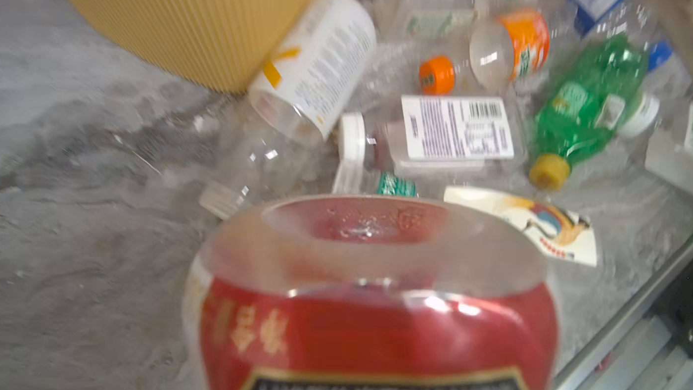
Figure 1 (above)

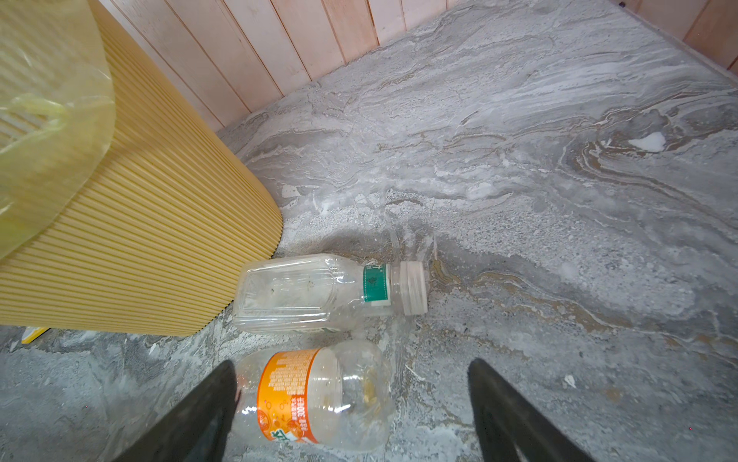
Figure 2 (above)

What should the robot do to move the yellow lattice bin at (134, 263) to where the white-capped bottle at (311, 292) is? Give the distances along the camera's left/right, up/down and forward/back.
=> Right 14.5 cm; down 2.2 cm; back 0.1 cm
